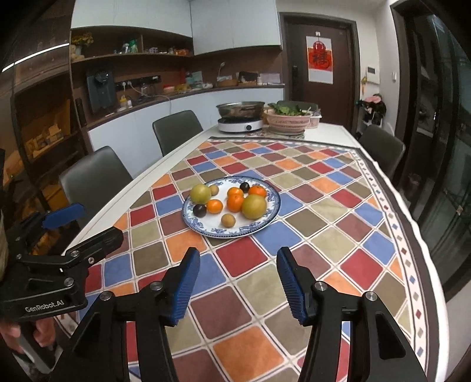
The width across the big yellow-green fruit seen at column 254, row 206 works out to 4.8 centimeters.
The straight-line distance between the blue-and-white plate seen at column 208, row 226 and the big yellow-green fruit seen at column 254, row 206 is 9.8 centimeters.
